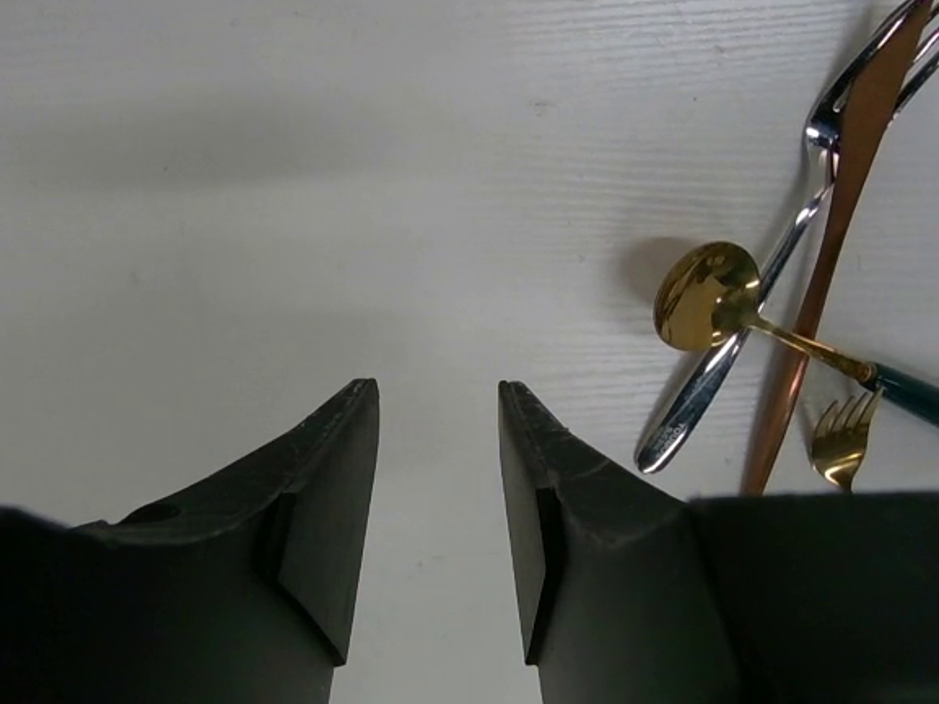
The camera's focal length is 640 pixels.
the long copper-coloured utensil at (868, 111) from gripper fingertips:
17.6 cm
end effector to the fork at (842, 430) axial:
4.5 cm
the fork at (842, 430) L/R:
Right
